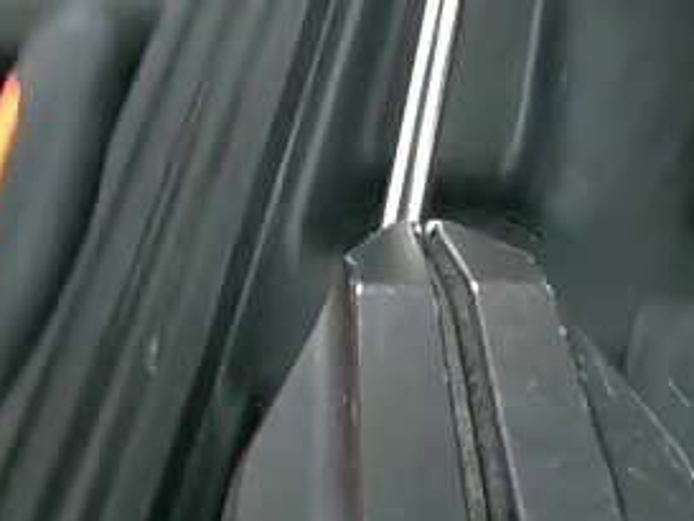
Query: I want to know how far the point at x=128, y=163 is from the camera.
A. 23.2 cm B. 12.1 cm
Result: B.
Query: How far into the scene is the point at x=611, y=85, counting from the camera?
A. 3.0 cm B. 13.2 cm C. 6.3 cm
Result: B.
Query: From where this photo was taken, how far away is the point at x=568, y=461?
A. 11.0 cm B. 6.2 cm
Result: B.
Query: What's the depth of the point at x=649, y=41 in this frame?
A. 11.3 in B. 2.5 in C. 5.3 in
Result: C.
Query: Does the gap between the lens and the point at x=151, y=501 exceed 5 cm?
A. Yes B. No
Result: A.
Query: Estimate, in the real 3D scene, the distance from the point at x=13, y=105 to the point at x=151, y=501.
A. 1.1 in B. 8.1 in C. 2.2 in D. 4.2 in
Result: C.
